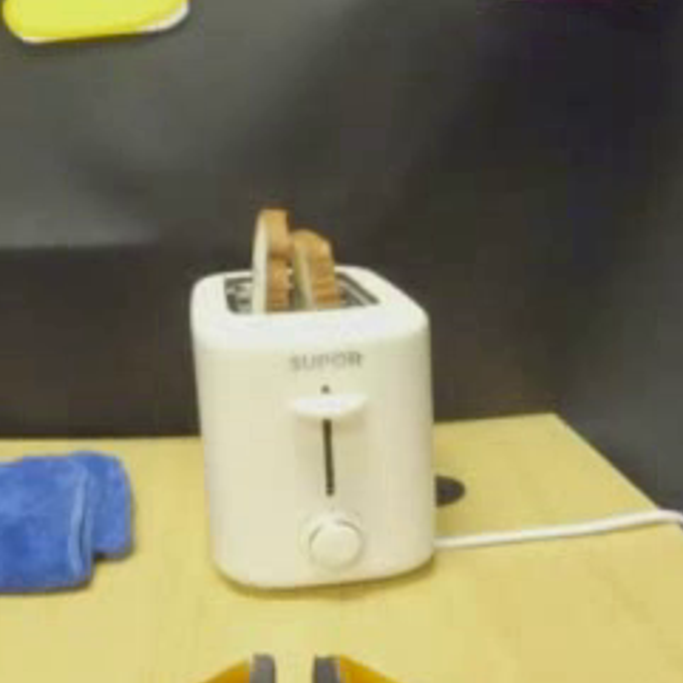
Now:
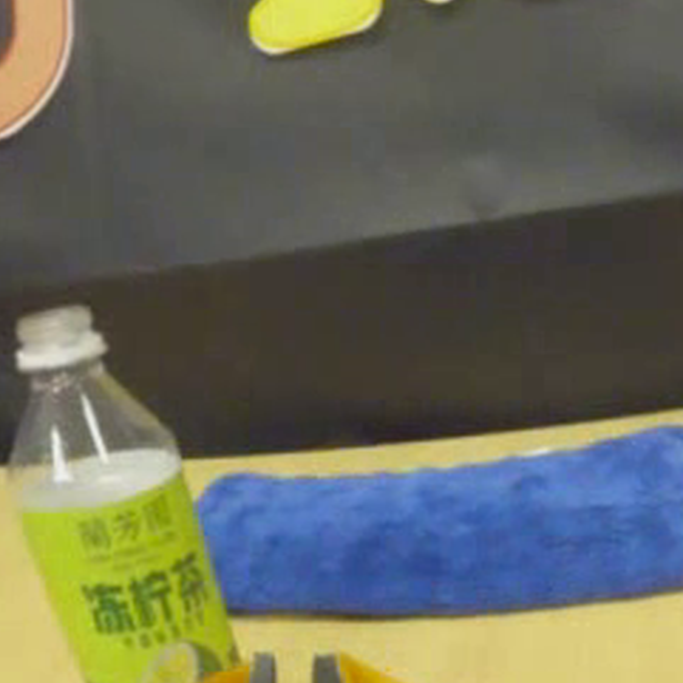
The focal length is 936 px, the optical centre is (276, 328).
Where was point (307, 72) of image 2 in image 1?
out of view
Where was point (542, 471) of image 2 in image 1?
out of view
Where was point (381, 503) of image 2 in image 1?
out of view
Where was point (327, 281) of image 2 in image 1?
out of view
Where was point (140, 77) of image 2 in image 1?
out of view
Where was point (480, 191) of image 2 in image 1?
out of view
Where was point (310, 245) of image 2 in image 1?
out of view
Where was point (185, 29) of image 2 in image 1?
out of view
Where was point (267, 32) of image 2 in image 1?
out of view
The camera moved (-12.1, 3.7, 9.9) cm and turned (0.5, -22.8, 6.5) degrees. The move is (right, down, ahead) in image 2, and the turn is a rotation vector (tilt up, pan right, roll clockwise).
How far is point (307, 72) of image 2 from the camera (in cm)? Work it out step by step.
In image 1: out of view, so can't triangulate
Depth ≈ 72.5 cm
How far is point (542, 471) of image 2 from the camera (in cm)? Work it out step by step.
In image 1: out of view, so can't triangulate
Depth ≈ 58.2 cm
